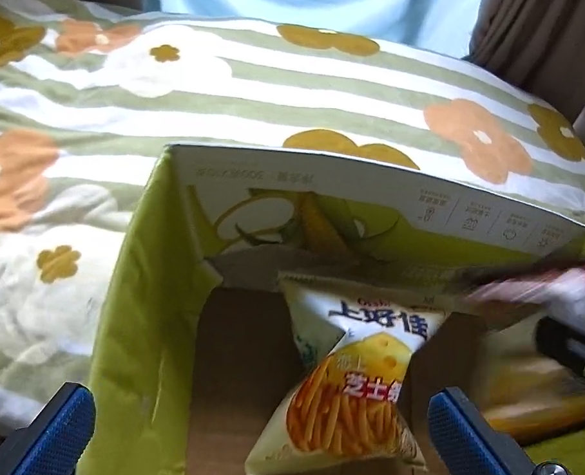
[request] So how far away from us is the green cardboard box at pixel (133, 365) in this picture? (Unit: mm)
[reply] Close to 162 millimetres.
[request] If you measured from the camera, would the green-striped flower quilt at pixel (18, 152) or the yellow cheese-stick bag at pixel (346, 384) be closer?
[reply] The yellow cheese-stick bag, it seems.
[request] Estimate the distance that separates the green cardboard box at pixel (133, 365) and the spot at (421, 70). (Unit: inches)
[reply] Roughly 39.5 inches.
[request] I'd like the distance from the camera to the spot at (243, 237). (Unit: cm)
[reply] Roughly 26.1 centimetres from the viewpoint.
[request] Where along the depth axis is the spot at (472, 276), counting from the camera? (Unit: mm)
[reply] Maybe 282 millimetres.
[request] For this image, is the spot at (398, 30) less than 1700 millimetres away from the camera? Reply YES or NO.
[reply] YES
